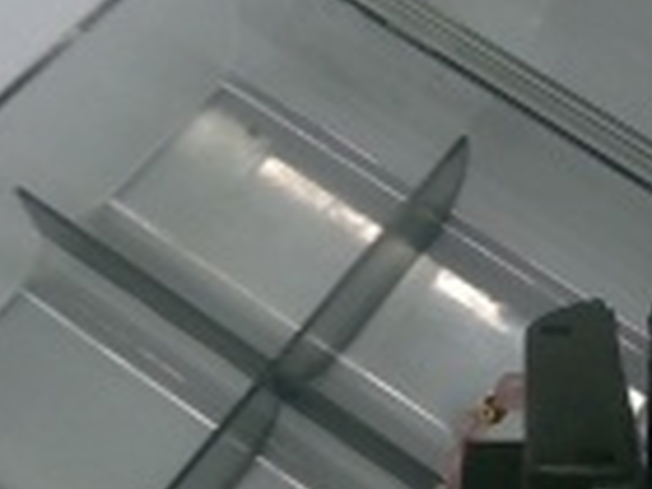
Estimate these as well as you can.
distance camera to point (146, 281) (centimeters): 21
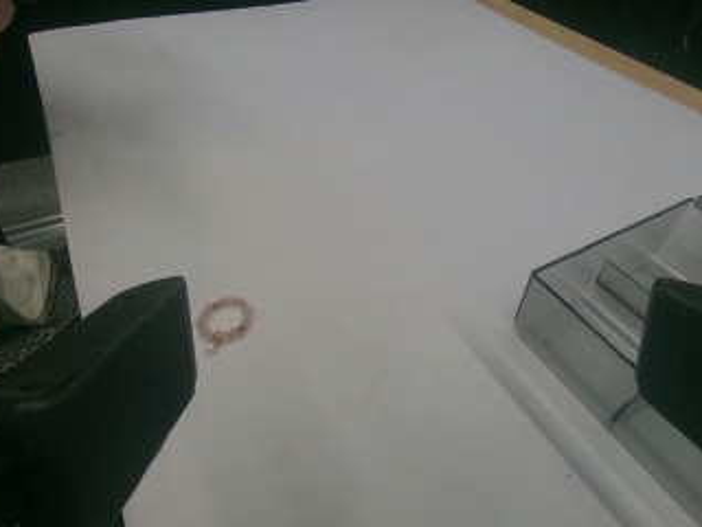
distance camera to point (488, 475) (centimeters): 19
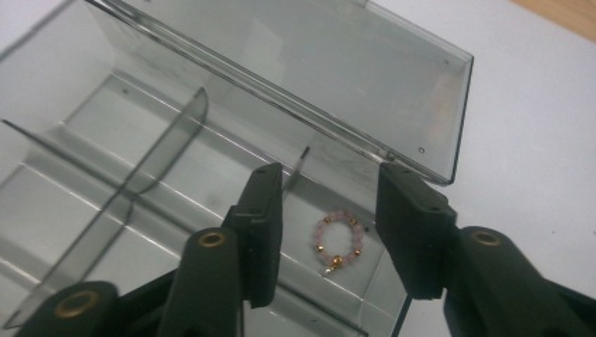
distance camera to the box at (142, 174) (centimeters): 14
